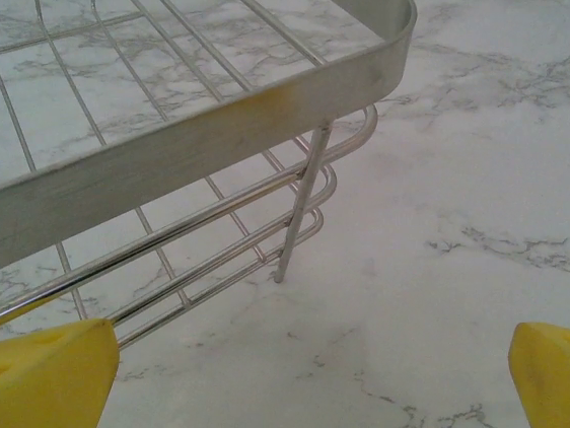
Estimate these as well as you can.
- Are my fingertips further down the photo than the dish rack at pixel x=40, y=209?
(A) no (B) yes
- B
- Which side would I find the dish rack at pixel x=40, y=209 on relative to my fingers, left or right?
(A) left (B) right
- A
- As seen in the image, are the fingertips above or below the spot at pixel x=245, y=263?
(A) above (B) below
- B
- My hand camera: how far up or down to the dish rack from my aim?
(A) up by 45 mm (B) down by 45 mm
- A
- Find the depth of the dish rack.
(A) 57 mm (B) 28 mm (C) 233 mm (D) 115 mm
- A
